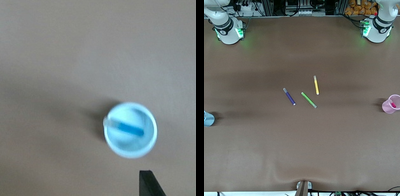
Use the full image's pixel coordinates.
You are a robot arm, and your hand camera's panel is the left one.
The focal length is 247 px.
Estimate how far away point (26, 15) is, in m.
0.540
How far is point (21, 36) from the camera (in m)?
0.541
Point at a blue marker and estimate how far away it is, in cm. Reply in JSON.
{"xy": [126, 128], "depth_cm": 49.6}
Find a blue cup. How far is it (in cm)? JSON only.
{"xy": [147, 142], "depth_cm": 42.6}
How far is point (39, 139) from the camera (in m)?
0.536
